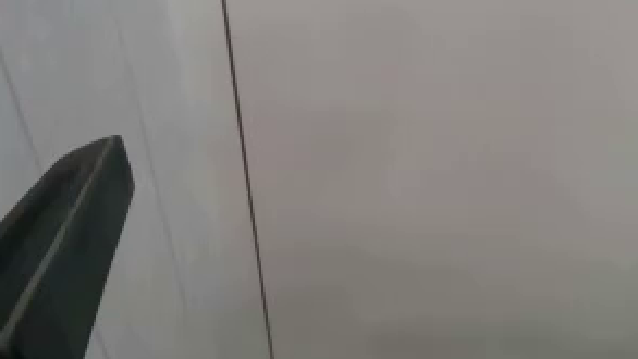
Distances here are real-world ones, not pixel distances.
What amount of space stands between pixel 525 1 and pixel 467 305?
319 mm

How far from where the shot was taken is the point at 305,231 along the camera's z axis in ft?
2.11

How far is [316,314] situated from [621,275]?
0.988 feet

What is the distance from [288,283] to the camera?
26.90 inches

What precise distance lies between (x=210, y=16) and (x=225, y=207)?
0.593ft

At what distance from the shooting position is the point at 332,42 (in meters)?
0.54

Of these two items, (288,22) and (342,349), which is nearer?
(288,22)

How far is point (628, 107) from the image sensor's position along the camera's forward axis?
22.01 inches

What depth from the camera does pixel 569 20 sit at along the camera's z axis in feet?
1.70

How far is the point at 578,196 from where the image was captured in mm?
614

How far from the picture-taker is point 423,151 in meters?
0.59

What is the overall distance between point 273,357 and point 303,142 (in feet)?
0.90

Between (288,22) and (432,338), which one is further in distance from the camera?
(432,338)

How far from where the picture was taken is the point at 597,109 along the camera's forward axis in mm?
561

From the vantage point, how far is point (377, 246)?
2.144 feet

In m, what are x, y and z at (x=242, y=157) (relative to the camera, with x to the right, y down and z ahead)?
(-0.063, -0.018, 0.596)

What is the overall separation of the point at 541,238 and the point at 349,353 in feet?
0.79

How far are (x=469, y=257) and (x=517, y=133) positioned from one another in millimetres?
141

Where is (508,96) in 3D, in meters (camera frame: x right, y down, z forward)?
(0.151, -0.066, 0.556)

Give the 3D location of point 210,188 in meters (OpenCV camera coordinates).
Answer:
(-0.094, 0.008, 0.618)
